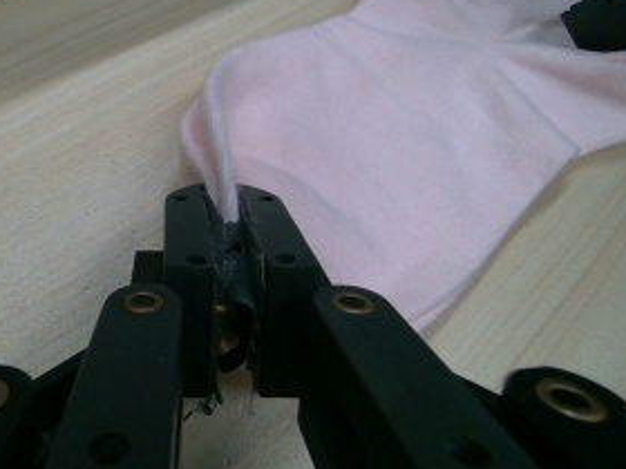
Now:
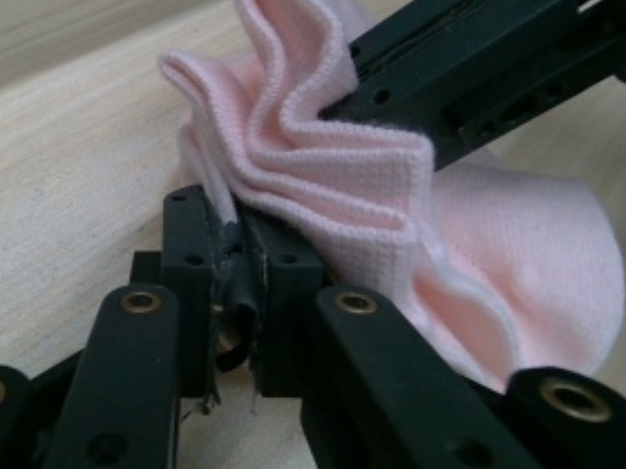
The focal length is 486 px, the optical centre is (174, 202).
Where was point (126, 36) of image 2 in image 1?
[190, 23]
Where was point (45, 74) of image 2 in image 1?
[117, 58]
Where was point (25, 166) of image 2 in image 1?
[103, 141]
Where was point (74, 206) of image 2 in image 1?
[151, 178]
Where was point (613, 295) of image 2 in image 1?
out of view
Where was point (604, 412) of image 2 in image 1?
on the gripper
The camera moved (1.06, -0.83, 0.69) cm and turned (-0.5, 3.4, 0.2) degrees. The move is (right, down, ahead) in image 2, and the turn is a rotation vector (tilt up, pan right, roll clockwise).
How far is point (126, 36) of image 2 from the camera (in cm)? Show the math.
Same point in image 1: (190, 23)
Lens distortion: small
With the camera's turn undone = (190, 23) rotated by (0.5, -3.4, -0.2) degrees = (161, 18)
Disparity in x = 161 − 126 = 35 px
Pixels from centre = 161 − 174 = -13 px
Depth = (focal length × move right − pixels from centre × move ahead) ÷ disparity = (486 × 1.06 − (-13) × 0.69) ÷ 35 = (515.16 − (-8.97)) ÷ 35 = 524.13 ÷ 35 = 15.0 cm
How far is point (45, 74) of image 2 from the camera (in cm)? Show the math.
Same point in image 1: (117, 58)
Lens distortion: small
With the camera's turn undone = (117, 58) rotated by (0.5, -3.4, -0.2) degrees = (87, 52)
Disparity in x = 87 − 45 = 42 px
Pixels from centre = 87 − 174 = -87 px
Depth = (focal length × move right − pixels from centre × move ahead) ÷ disparity = (486 × 1.06 − (-87) × 0.69) ÷ 42 = (515.16 − (-60.03)) ÷ 42 = 575.19 ÷ 42 = 13.7 cm
